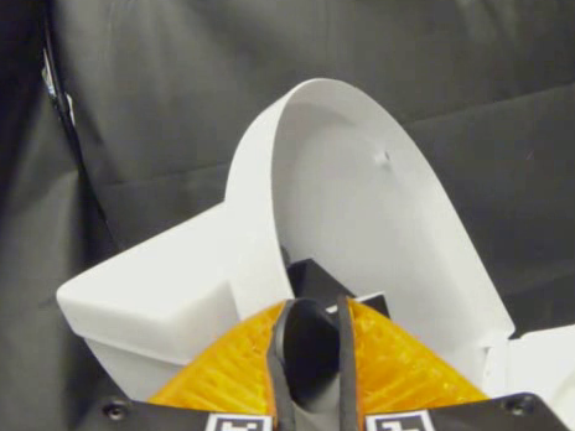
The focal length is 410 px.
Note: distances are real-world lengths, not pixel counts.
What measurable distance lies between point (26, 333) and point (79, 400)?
112mm

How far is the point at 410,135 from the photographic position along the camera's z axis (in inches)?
21.94

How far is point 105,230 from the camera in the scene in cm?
60.2

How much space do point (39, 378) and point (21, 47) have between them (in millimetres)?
516

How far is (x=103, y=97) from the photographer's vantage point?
0.56 metres

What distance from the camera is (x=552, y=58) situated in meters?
0.48

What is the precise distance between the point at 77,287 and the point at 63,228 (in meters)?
0.34

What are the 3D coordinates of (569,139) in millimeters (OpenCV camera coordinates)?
(453, -122, 529)

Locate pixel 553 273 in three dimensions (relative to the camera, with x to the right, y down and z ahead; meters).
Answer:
(0.469, 0.142, 0.616)

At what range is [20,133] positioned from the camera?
0.47m

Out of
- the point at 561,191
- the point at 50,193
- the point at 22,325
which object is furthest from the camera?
the point at 561,191

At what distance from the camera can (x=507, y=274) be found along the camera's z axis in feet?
2.05

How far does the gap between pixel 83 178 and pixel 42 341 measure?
288 mm

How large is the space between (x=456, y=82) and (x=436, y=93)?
0.04m

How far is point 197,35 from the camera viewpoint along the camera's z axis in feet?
1.76

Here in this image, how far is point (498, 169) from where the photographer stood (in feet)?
1.84

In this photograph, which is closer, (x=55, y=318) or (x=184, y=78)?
(x=55, y=318)

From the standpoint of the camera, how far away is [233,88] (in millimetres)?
559

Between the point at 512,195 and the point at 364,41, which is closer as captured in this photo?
the point at 364,41

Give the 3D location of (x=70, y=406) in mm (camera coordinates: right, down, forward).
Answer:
(-266, 281, 389)

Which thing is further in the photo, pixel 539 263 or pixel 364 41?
pixel 539 263

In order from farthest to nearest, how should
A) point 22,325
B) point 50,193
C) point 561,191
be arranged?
1. point 561,191
2. point 50,193
3. point 22,325

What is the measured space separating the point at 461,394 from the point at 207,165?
55.4 centimetres
